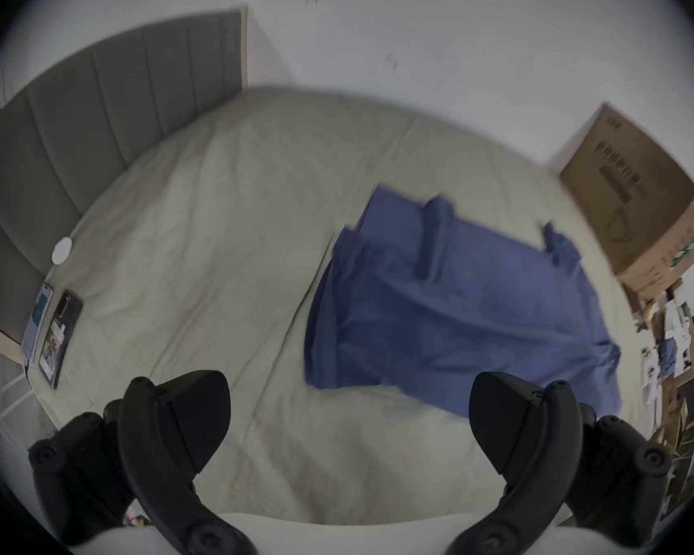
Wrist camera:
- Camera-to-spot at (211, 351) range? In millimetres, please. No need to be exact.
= 212
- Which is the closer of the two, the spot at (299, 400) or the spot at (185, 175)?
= spot at (299, 400)
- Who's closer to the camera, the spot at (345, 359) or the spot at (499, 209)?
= spot at (345, 359)
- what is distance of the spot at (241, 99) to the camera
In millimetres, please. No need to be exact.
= 557
